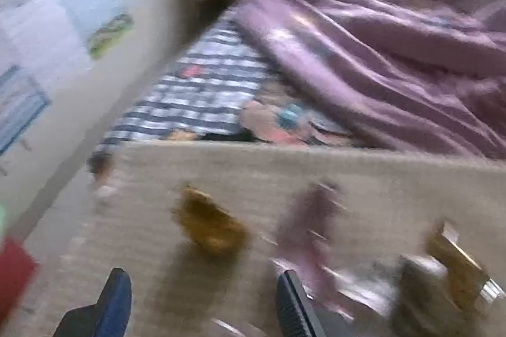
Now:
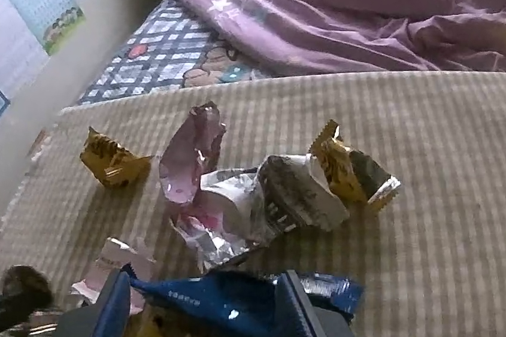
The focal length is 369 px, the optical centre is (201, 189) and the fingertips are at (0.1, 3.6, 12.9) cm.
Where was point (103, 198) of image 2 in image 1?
[192, 259]
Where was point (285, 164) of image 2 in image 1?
[415, 271]
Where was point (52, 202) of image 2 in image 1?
[128, 252]
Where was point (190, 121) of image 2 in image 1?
[310, 198]
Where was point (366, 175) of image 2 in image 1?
[479, 285]
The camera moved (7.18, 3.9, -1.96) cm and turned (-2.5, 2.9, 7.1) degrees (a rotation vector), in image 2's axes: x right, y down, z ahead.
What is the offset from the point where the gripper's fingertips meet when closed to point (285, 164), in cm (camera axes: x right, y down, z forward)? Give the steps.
Same point in image 1: (415, 271)
Lens distortion: too large to triangulate
Depth ≈ 21.4 cm
Right of the camera = (x - centre x) × depth / focal length = (285 - 201) × 21.4 / 369 = 4.9 cm
Down from the camera = (y - centre y) × depth / focal length = (164 - 189) × 21.4 / 369 = -1.4 cm
From the fingertips = (right, down, depth) - fingertips = (4.9, -1.4, 21.4) - (0.1, 3.6, 12.9) = (4.8, -5.0, 8.5) cm
If I closed now, would that point be between the fingertips? no
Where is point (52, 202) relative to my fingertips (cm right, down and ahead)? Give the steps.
Same point in image 1: (128, 252)
Lens distortion: too large to triangulate
Depth ≈ 34.7 cm
Right of the camera ≈ -14.8 cm
Down from the camera ≈ 1.3 cm
From the fingertips = (right, down, depth) - fingertips = (-14.8, 1.3, 34.7) - (0.1, 3.6, 12.9) = (-14.9, -2.3, 21.8) cm
If I closed now, would that point be between the fingertips? no
